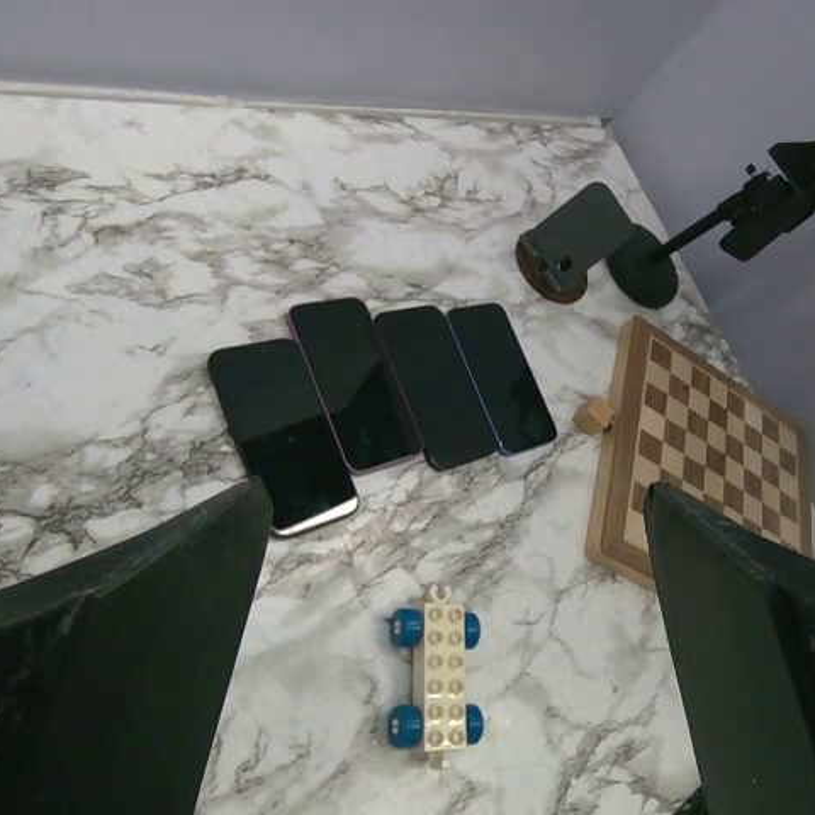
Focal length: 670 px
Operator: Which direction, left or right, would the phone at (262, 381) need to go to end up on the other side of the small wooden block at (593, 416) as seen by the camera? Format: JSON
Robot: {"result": "right"}
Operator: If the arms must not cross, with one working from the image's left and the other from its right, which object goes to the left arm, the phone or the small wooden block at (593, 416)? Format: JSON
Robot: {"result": "the phone"}
